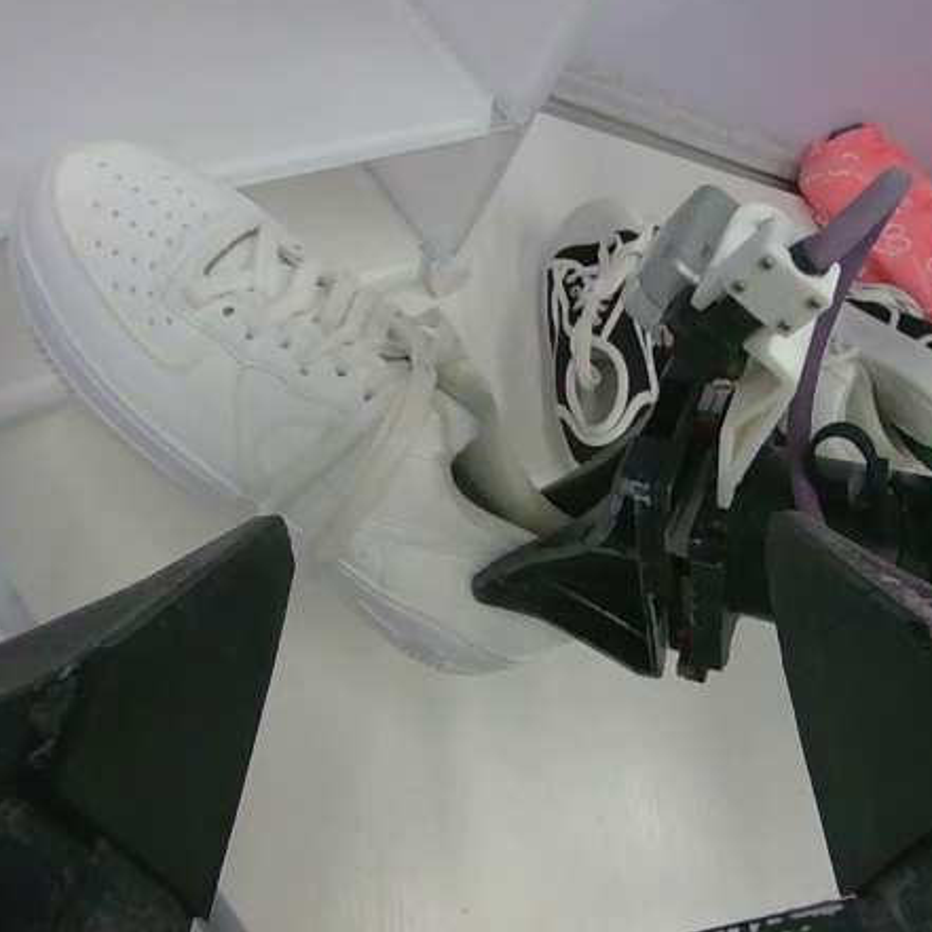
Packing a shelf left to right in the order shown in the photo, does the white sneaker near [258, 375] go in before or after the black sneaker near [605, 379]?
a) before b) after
a
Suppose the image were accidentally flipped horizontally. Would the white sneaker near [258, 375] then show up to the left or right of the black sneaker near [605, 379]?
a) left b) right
b
